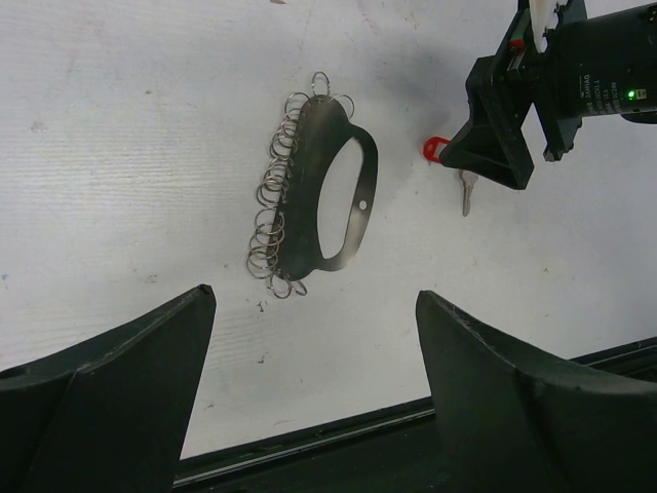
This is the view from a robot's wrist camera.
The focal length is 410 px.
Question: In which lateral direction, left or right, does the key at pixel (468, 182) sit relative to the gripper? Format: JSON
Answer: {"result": "right"}

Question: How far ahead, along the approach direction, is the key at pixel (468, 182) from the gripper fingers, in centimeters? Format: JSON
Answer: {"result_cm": 21.9}

